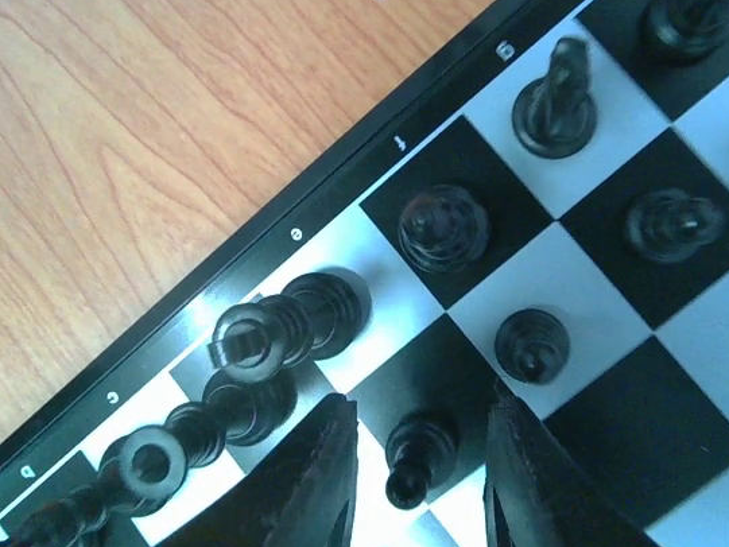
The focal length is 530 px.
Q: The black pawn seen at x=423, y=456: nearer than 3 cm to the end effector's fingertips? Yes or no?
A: Yes
